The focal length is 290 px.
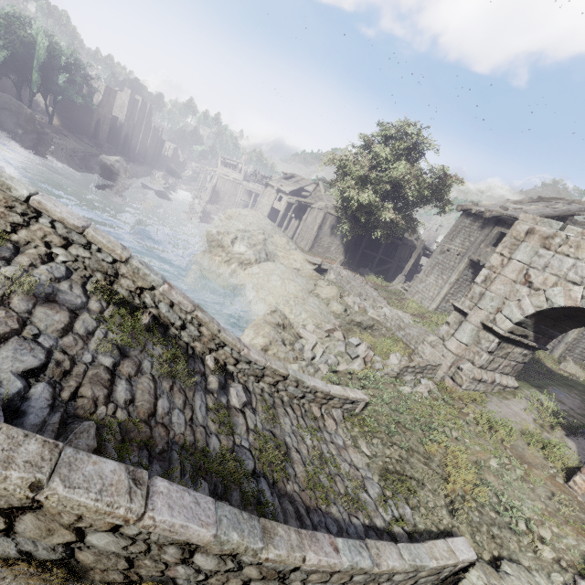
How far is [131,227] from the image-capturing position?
2167 cm

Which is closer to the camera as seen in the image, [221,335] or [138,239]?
[221,335]

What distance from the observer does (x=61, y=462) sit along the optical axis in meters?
1.97

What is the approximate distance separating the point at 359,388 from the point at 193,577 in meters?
7.40

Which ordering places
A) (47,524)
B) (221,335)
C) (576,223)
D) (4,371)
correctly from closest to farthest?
(47,524) → (4,371) → (221,335) → (576,223)

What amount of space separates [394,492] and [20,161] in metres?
34.4

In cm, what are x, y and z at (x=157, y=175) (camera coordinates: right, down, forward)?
(-3186, -2754, 6912)

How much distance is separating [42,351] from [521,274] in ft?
40.2

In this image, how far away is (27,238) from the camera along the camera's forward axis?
14.4 ft

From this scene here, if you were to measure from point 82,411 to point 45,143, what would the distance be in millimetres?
44279

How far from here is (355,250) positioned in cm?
3512

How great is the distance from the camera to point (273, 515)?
4230 mm

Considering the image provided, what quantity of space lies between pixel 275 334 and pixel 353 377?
313 cm

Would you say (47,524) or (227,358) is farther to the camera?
(227,358)

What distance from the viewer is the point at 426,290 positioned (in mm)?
21438

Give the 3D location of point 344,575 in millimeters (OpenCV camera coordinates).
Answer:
(690, 3780, 3908)

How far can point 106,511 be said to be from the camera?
2.02 metres

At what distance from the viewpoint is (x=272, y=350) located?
948cm

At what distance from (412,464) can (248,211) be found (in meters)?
31.1

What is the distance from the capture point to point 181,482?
10.7 ft

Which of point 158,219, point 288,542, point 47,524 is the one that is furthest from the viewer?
point 158,219

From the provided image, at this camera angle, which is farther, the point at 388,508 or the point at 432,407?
the point at 432,407

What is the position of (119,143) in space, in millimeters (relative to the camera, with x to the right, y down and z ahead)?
(-37807, -32620, 63844)
